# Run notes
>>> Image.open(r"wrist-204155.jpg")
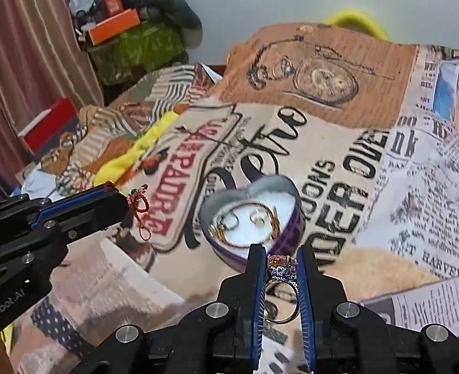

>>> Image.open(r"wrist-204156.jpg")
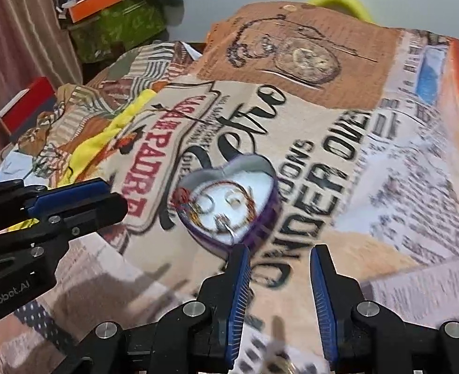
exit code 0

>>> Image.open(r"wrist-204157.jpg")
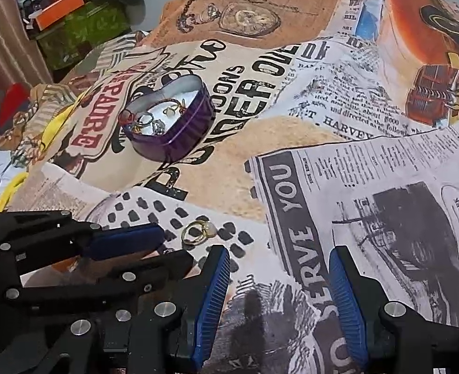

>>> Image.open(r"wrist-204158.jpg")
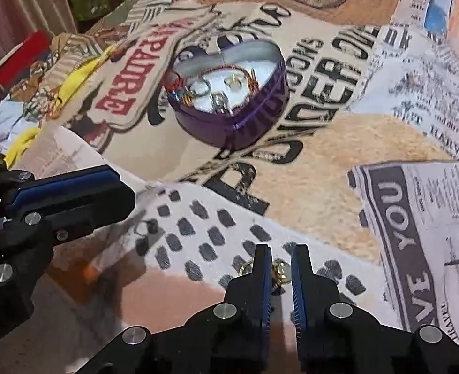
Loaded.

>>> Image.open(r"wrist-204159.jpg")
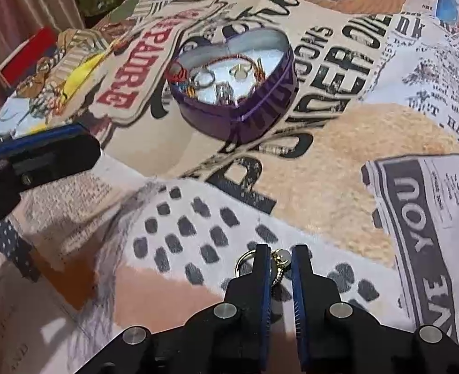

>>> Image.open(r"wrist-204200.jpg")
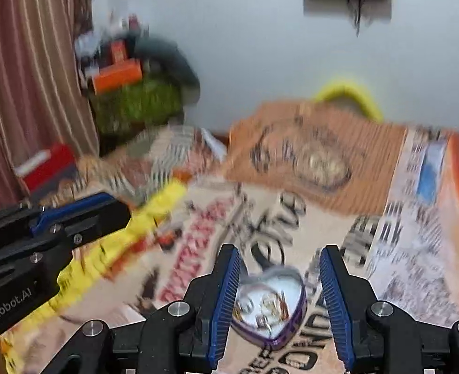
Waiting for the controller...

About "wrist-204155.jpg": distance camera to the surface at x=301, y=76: 530 mm
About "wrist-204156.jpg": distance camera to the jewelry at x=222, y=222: 259 mm
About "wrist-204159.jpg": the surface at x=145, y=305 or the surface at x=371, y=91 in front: The surface at x=145, y=305
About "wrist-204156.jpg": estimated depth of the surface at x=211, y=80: 504 mm
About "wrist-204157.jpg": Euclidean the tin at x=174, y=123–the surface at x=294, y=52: 217 mm
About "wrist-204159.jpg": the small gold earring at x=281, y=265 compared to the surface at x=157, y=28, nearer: The small gold earring at x=281, y=265
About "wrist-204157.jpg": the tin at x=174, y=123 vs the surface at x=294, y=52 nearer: The tin at x=174, y=123
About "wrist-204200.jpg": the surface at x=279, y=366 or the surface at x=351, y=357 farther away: The surface at x=279, y=366
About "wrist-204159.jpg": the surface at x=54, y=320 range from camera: 119 mm
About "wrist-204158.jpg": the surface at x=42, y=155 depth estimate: 243 mm
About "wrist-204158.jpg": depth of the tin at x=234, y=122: 193 mm
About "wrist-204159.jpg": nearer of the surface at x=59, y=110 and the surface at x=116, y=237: The surface at x=116, y=237
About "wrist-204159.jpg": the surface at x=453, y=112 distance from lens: 158 mm
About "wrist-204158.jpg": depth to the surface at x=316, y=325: 73 mm
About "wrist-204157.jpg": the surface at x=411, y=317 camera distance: 64 mm
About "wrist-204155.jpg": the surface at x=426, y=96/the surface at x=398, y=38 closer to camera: The surface at x=426, y=96
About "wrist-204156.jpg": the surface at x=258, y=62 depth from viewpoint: 508 mm
